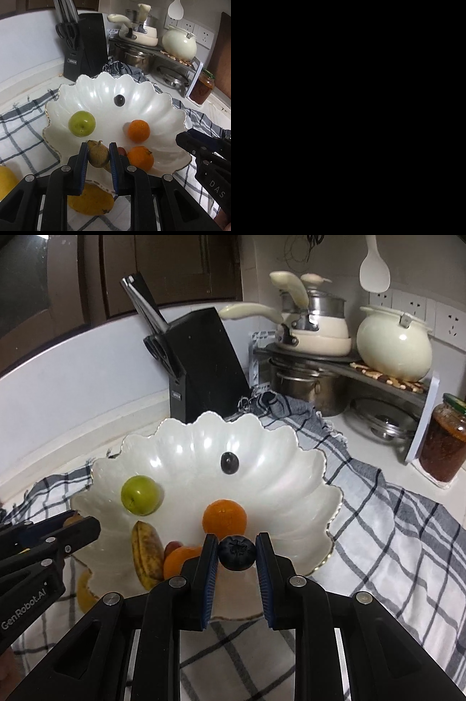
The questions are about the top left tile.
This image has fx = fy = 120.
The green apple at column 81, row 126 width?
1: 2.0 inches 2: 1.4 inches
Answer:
1
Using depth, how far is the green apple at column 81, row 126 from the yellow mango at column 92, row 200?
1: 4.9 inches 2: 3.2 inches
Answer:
1
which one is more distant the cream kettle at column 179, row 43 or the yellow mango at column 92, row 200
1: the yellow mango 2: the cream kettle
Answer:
2
